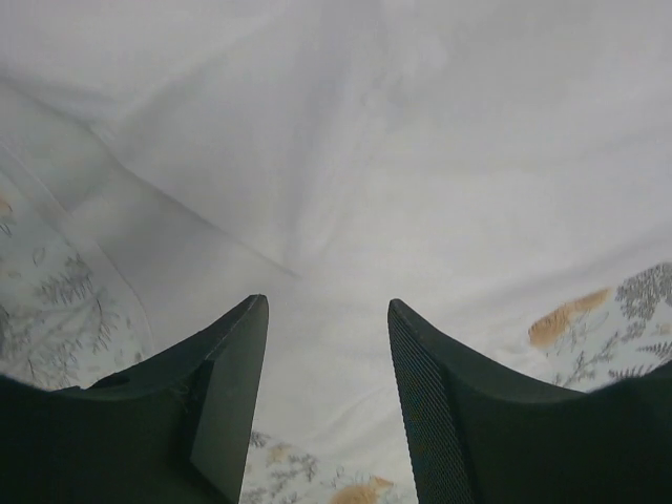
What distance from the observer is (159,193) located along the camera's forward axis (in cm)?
22.5

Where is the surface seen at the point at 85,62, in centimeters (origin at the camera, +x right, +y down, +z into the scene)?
(-11.7, -9.3, 19.6)

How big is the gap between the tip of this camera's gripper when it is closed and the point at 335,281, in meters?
0.115

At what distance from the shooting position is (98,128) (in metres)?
0.207

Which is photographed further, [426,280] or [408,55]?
[426,280]

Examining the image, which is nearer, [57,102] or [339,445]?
[57,102]

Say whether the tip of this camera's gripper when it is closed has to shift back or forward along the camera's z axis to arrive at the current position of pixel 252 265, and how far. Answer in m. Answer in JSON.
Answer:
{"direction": "forward", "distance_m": 0.101}

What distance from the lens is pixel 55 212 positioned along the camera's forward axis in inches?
8.62

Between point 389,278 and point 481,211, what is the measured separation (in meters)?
0.073

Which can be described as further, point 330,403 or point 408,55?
point 330,403

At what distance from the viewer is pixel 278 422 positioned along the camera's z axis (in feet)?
0.985

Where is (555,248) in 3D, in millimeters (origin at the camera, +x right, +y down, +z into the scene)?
(159, -5, 285)

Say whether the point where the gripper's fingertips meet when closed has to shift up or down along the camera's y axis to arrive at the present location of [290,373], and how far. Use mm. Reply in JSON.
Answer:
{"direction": "down", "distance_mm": 63}

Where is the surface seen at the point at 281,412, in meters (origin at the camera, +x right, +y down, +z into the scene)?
(-0.033, 0.113, 0.297)

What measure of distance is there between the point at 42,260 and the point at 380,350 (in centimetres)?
21.6

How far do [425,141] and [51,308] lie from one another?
0.239 metres

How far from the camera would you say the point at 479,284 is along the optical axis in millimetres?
285

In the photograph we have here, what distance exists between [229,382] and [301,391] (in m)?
0.207

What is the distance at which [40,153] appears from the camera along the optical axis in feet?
0.680

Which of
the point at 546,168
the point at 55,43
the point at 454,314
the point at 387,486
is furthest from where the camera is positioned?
the point at 387,486

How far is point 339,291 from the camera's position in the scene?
0.879 feet

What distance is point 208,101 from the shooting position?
0.695 ft

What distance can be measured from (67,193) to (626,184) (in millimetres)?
346

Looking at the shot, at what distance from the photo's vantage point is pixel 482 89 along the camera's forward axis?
235 mm

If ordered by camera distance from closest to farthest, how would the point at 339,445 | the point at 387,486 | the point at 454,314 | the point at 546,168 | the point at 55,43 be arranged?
the point at 55,43 < the point at 546,168 < the point at 454,314 < the point at 339,445 < the point at 387,486

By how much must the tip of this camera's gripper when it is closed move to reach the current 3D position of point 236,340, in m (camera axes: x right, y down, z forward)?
(-0.021, 0.003, -0.046)

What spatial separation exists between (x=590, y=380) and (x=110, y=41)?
16.27 inches
